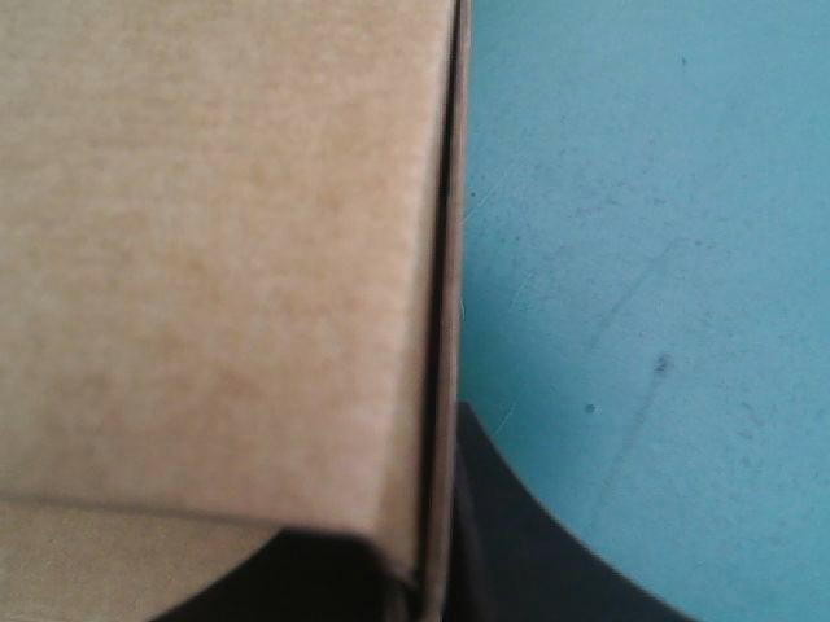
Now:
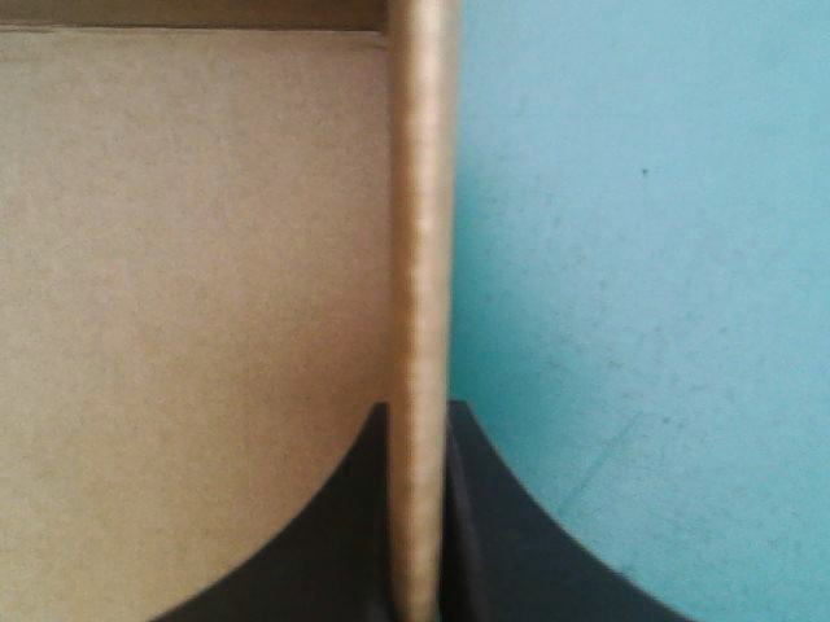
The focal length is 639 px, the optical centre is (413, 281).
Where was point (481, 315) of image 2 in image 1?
[555, 163]
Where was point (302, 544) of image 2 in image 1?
on the gripper
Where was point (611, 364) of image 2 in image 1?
[655, 199]
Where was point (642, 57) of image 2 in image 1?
out of view
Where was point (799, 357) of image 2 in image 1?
[803, 193]
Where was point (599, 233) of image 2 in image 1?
[649, 101]
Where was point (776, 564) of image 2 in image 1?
[785, 353]
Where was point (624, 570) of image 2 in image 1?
[662, 357]
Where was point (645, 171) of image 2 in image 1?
[685, 54]
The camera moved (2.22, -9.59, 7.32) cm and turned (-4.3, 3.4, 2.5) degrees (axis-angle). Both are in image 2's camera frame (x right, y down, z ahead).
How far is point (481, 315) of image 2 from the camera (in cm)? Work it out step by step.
Same point in image 1: (555, 163)
Lens distortion: small
With the camera's turn undone = (555, 163) rotated by (4.3, -3.4, -2.5) degrees = (511, 109)
Disparity in y = 109 − 315 = -206 px
Pixels from centre = 109 − 281 = -172 px
Depth = (focal length × move down − pixels from centre × move ahead) / disparity = (639 × (-9.59) − (-172) × 7.32) / (-206) = (-6128.01 − (-1259.04)) / (-206) = -4868.97 / (-206) = 23.6 cm
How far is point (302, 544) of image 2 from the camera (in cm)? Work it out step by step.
Same point in image 1: it moves with the camera, so can't triangulate
Estimated depth ≈ 7.4 cm
